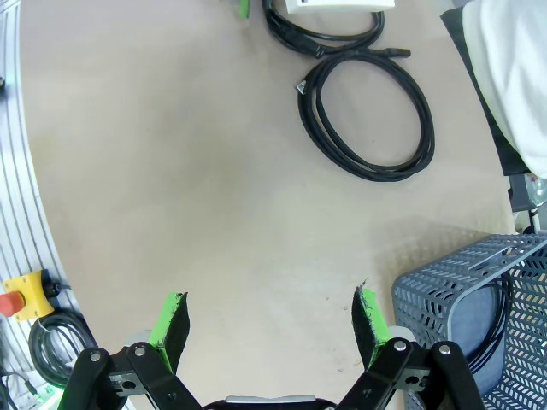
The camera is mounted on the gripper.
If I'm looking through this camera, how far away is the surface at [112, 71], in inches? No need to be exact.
12 in

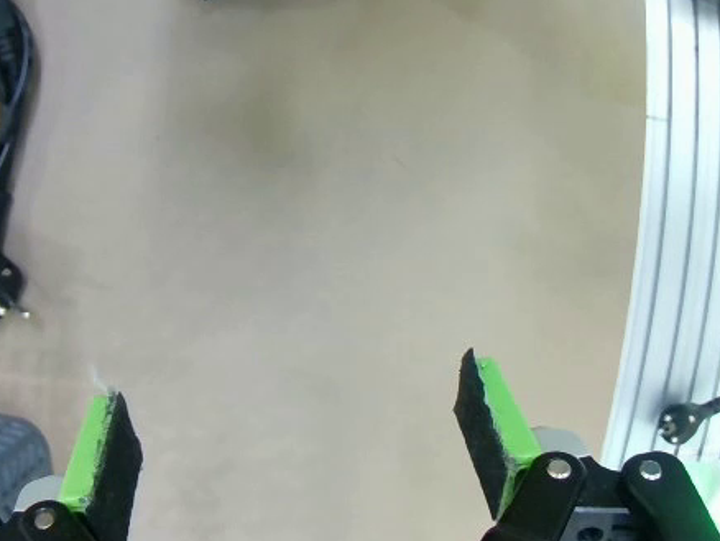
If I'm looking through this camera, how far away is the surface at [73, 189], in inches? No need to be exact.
11 in

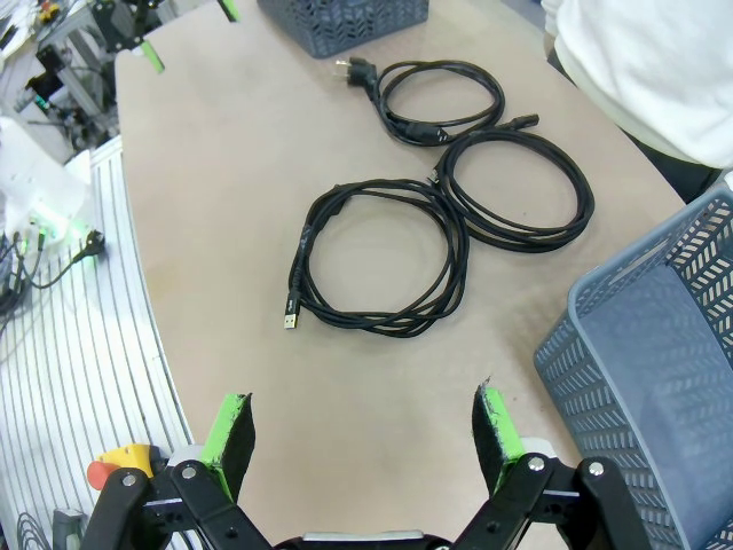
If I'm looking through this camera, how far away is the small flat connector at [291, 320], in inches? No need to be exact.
14 in

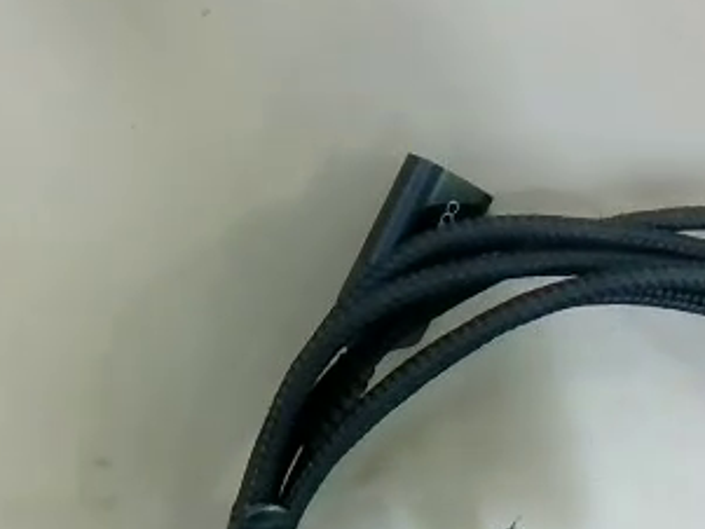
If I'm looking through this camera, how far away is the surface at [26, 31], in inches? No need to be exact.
6 in

